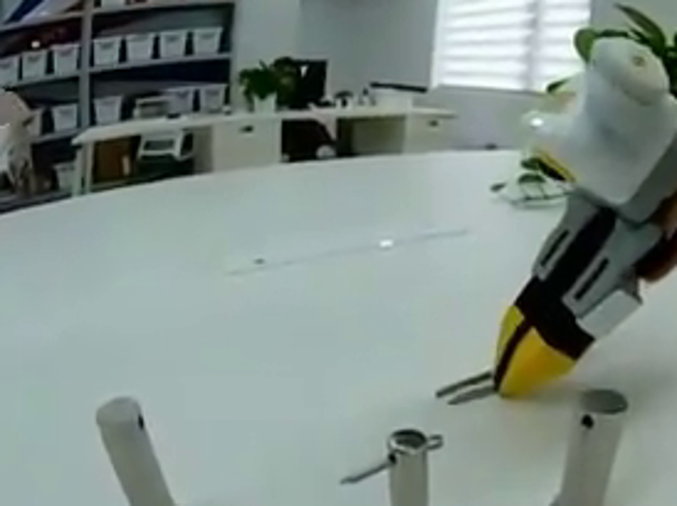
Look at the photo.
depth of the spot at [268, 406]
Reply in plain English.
Depth: 292 millimeters.

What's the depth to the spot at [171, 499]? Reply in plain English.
The depth is 202 millimeters.

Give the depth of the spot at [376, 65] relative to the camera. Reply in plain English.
The depth is 5206 millimeters.

